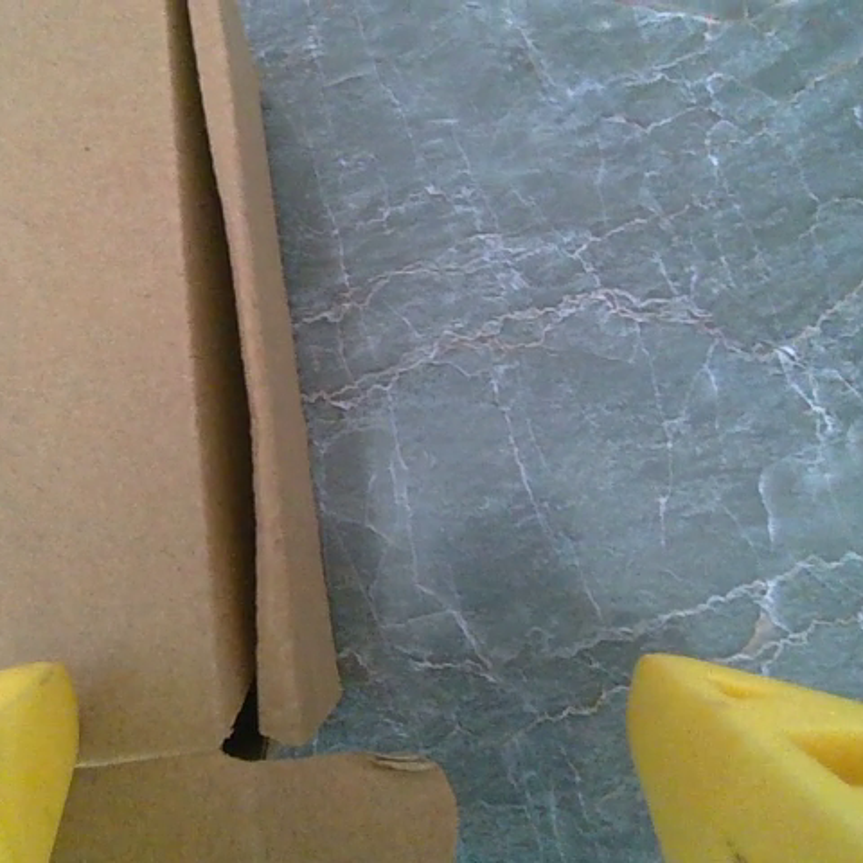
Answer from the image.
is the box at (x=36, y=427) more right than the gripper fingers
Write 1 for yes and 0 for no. 0
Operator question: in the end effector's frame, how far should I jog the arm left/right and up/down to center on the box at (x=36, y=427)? 50 millimeters to the left and 23 millimeters up.
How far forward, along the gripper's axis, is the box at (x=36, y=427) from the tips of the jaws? ~32 millimeters.
